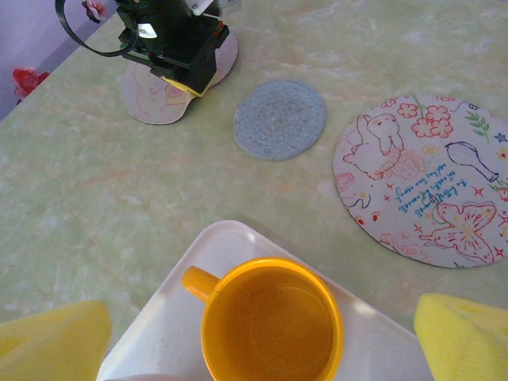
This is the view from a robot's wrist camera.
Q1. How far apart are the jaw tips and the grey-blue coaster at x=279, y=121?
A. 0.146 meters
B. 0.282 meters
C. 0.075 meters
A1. B.

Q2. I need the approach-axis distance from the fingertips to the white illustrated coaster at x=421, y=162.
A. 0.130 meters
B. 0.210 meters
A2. B.

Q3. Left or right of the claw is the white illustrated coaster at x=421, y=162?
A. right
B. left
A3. A.

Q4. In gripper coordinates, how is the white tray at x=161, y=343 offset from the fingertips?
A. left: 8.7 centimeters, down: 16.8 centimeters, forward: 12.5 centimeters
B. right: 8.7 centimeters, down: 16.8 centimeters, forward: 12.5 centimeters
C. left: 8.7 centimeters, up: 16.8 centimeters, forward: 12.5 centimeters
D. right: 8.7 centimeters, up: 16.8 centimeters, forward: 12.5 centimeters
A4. A.

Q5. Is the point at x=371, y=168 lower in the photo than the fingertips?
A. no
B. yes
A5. A.

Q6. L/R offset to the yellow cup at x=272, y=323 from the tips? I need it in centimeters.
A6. Right: 1.2 centimeters

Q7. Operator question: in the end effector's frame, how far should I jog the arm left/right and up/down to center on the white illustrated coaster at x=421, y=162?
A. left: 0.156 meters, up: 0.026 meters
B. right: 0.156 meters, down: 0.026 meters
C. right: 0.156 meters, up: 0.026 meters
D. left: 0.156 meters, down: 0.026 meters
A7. B.

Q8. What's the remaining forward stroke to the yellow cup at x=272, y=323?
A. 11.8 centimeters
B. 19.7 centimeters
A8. A.

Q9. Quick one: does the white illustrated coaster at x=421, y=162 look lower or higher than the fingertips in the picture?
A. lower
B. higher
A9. B.

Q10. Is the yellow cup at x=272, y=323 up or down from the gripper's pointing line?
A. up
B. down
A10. B.

